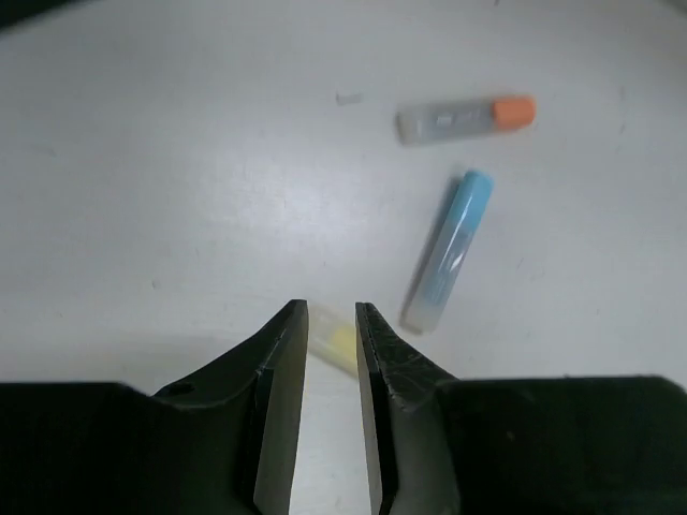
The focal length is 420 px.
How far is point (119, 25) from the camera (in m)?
0.218
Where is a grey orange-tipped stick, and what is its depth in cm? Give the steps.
Location: (464, 119)
Edge pixels: (463, 100), (468, 137)
Apparent size = √((468 − 463)² + (137 − 100)²) = 37 px
Physical size ≈ 2.6 cm
Distance from the camera = focal length × physical size / apparent size = 420 × 2.6 / 37 = 29.5 cm
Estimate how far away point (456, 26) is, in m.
0.313
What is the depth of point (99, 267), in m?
0.210
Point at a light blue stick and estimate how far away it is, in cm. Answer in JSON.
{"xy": [448, 252], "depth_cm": 28.4}
